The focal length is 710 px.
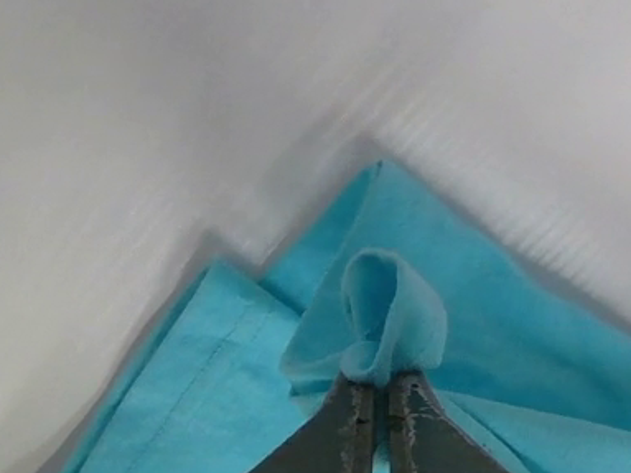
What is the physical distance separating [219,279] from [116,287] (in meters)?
0.030

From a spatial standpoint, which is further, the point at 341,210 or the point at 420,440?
the point at 341,210

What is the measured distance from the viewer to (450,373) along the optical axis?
202 millimetres

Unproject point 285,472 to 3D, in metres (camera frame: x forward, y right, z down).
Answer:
(0.086, -0.003, 0.029)

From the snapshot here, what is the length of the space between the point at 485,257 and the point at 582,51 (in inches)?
2.42

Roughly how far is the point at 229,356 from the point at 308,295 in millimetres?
29

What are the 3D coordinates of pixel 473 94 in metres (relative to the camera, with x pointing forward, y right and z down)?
(0.191, 0.043, -0.038)

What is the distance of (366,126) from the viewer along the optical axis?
0.635 ft

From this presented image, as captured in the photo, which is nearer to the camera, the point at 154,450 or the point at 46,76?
the point at 46,76

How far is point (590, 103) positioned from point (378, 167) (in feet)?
0.202

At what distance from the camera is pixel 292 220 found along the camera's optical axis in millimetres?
200

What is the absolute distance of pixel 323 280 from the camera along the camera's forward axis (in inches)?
7.83

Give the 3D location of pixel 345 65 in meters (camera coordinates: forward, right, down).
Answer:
(0.189, 0.008, -0.045)

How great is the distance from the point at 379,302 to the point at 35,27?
0.374 feet

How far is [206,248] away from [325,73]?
5.8cm

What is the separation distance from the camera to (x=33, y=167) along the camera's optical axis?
196 millimetres

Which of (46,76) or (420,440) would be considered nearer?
(420,440)

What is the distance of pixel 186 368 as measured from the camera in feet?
0.679

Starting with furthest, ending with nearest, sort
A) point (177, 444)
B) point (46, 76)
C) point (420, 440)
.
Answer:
point (177, 444), point (46, 76), point (420, 440)

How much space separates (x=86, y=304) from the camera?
0.207m

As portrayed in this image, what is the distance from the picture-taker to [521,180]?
0.197 meters

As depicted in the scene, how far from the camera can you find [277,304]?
20.2cm

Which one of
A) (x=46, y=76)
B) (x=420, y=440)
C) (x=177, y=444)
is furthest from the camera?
(x=177, y=444)
